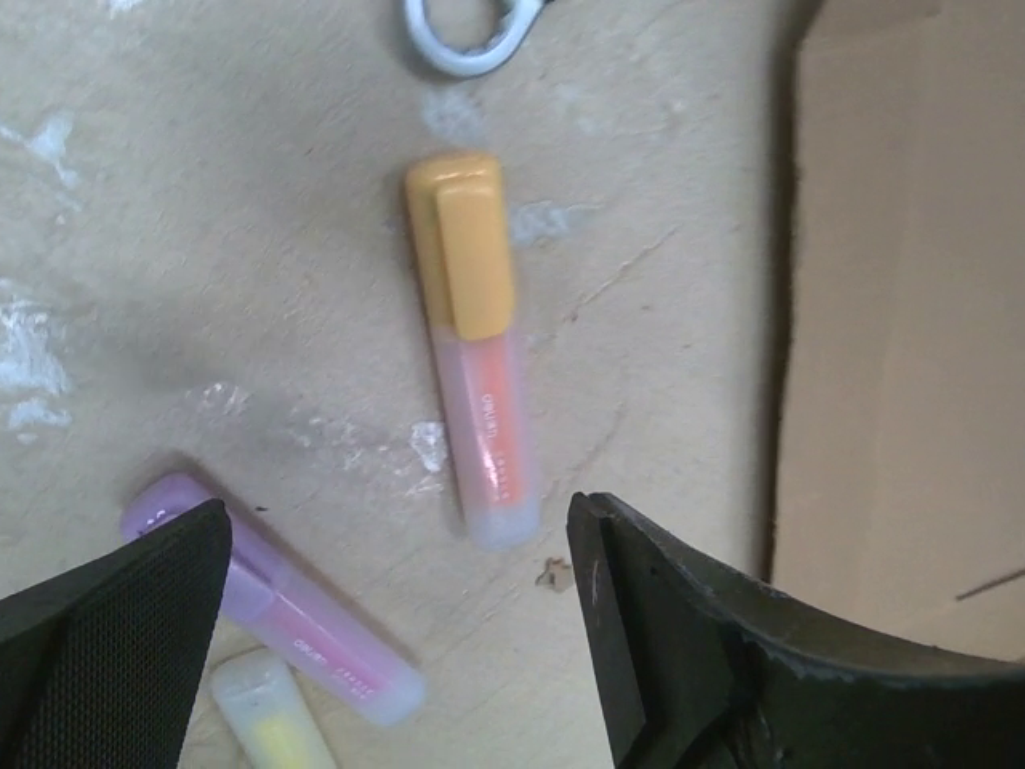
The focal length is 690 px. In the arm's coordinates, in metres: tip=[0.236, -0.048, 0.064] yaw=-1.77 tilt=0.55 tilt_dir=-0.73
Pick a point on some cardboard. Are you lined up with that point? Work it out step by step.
Cardboard: at (948, 465)
Where the gripper would land: (363, 409)
Offset right in the picture ≈ 0.241 m
Offset up in the picture ≈ -0.053 m
Picture right, in the arm's axes = (cos(yaw), sin(yaw)) = (cos(-1.77), sin(-1.77)) = (-0.198, -0.980)
Picture up, in the arm's axes = (-sin(yaw), cos(yaw)) = (0.980, -0.198)
Move = offset right · picture right + offset up · picture up = 0.241 · (-0.198, -0.980) + (-0.053) · (0.980, -0.198) = (-0.100, -0.226) m
Target = tip + move = (0.236, -0.048) + (-0.100, -0.226) = (0.136, -0.274) m
Length of the move = √((-0.100)² + (-0.226)²) = 0.247 m
Lined up (within 0.02 m)? 0.247 ≥ 0.02, so no
